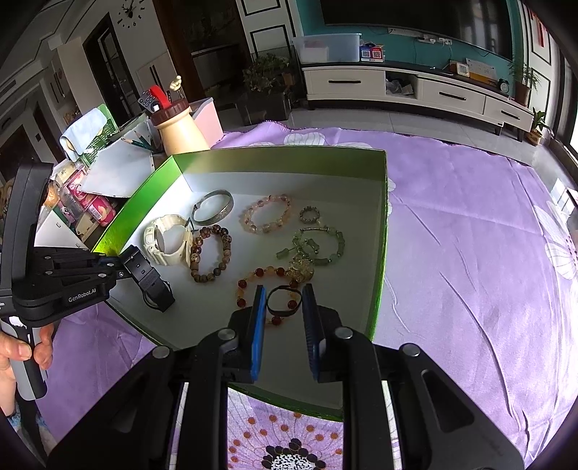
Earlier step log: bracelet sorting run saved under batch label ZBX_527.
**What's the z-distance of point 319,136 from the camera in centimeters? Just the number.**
36.0

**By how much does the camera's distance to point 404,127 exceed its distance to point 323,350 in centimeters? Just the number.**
113.1

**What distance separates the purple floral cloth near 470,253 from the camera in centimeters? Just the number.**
17.1

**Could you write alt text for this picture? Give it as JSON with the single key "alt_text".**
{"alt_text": "A wrist-camera view of black gripper jaws over a green-rimmed box holding bracelets and a watch, on a purple floral tablecloth in a living room."}

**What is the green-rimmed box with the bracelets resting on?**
It is resting on a table covered with a purple floral cloth.

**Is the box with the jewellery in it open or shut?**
Open

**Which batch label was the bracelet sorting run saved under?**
The bracelet sorting run was saved under batch label ZBX_527.

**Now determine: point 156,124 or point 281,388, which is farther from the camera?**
point 156,124

